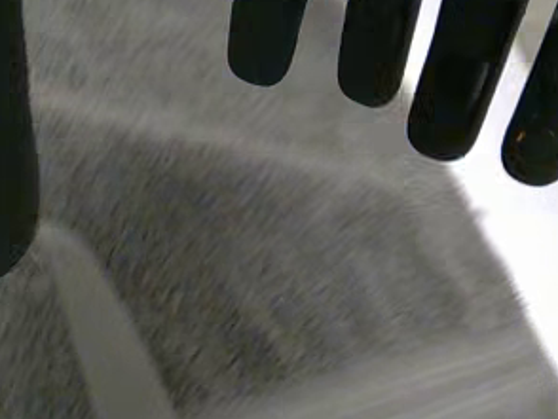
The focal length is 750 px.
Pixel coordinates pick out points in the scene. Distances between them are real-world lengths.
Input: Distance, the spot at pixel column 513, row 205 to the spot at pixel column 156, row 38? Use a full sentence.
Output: Measured in 3D, the distance from the spot at pixel column 513, row 205 to the spot at pixel column 156, row 38 is 25.8 cm.
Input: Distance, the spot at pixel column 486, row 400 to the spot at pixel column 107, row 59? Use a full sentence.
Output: Measured in 3D, the distance from the spot at pixel column 486, row 400 to the spot at pixel column 107, row 59 is 21.5 cm.
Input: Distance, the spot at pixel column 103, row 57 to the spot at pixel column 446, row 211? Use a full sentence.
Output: Measured in 3D, the distance from the spot at pixel column 103, row 57 to the spot at pixel column 446, row 211 is 20.5 cm.
